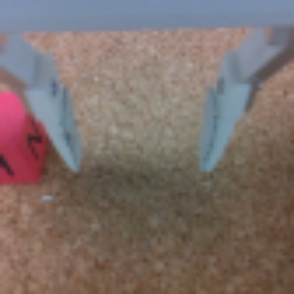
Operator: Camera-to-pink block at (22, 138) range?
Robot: roughly 0.175 meters
